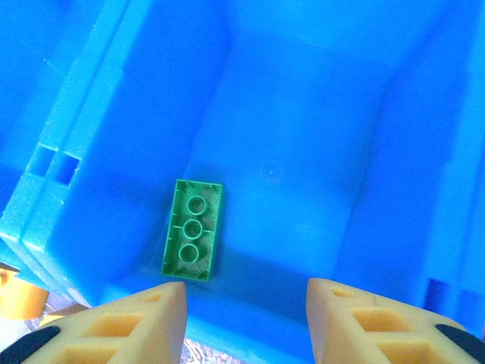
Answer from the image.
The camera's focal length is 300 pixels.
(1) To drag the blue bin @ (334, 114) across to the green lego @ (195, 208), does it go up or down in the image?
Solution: down
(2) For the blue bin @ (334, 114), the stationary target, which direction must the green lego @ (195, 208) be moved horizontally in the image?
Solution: right
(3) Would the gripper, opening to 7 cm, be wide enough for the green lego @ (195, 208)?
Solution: yes
